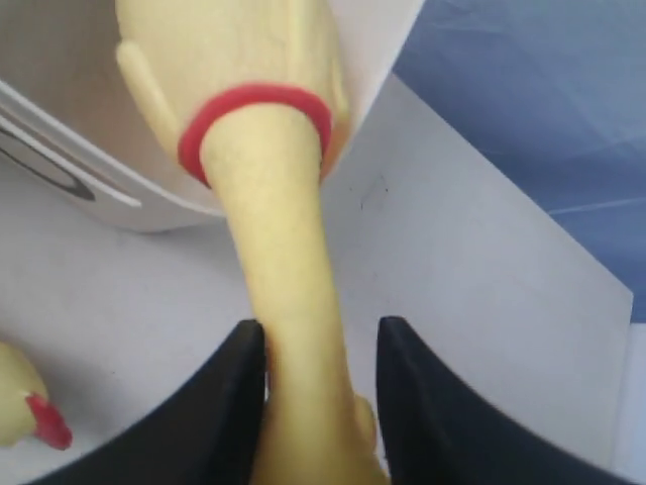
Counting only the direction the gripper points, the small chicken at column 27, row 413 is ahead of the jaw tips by 2.6 in.
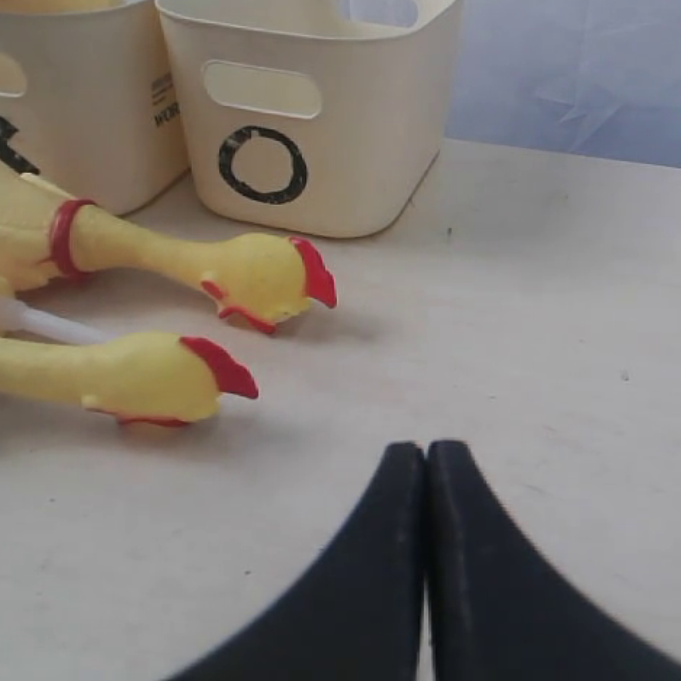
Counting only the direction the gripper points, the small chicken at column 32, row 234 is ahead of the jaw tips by 11.9 in.
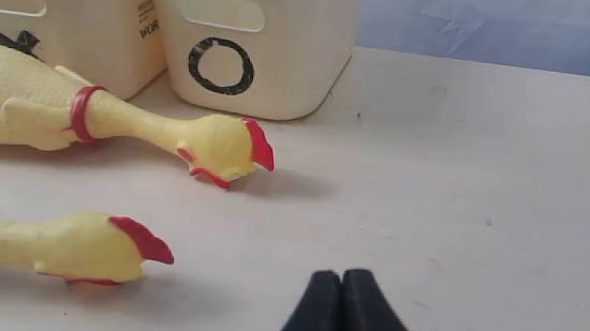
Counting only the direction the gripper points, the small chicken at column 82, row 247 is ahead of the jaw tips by 6.4 in.
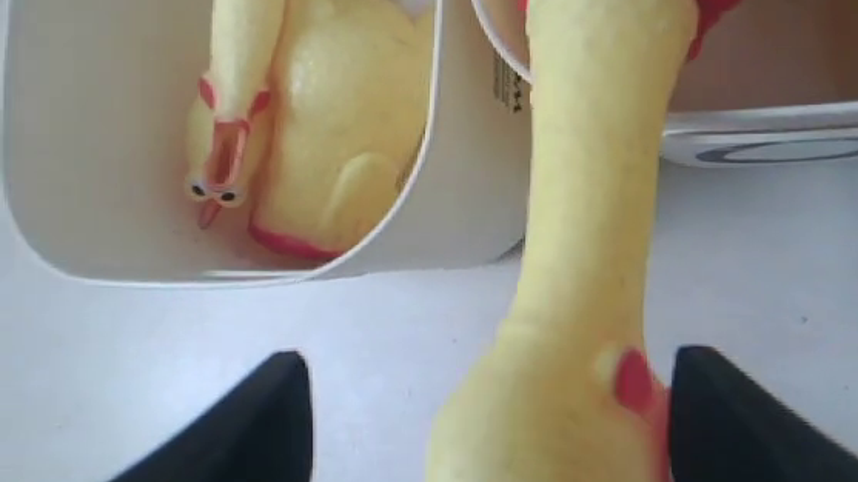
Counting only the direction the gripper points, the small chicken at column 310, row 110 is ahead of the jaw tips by 8.0 in.
